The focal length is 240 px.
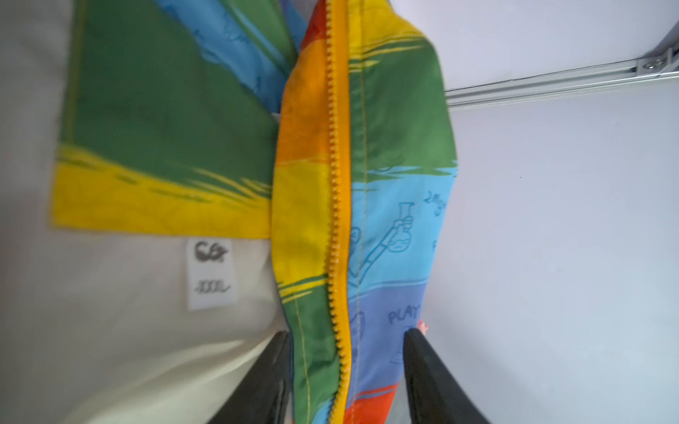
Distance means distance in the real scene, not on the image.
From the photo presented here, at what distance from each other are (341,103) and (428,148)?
3.7 centimetres

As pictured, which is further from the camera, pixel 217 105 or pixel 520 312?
pixel 520 312

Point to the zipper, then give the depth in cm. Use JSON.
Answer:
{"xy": [336, 184], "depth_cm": 8.7}

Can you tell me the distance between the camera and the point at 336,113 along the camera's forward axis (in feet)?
0.279

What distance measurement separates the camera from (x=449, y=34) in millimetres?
397

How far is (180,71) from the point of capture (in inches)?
2.92

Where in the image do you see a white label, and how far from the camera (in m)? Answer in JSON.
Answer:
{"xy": [211, 273], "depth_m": 0.075}

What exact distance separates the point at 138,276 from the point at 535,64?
2.113 feet

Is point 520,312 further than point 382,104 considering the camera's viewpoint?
Yes

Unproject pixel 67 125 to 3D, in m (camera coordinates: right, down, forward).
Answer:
(-0.061, -0.017, 0.053)

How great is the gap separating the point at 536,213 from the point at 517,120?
0.194 meters

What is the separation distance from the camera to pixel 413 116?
0.088 m

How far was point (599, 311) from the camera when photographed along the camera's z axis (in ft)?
1.531

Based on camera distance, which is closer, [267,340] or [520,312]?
[267,340]

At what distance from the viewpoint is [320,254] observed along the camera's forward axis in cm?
9.5

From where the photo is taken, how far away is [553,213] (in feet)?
1.633

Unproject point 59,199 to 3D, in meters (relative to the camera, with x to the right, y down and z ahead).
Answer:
(-0.061, -0.002, 0.051)

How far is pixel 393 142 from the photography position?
0.289 ft

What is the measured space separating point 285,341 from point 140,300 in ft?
0.133
